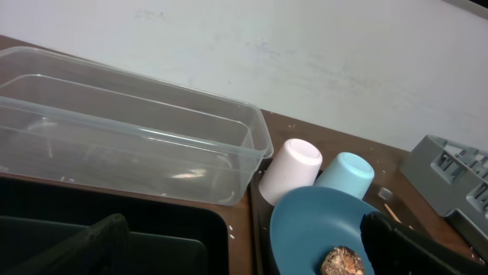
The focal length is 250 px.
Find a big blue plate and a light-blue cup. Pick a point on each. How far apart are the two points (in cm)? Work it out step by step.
Big blue plate: pixel (317, 213), depth ≈ 34.2 cm
Light-blue cup: pixel (348, 175), depth ≈ 34.3 cm
Difference across the image ≈ 6.8 cm
Depth difference = 34.3 − 34.2 = 0.1 cm
Straight-line distance = √(difference across the image² + depth difference²) = √(6.8² + 0.1²) = 6.8 cm
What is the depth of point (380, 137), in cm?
68.9
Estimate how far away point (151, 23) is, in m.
0.524
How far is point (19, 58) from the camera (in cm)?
30.2
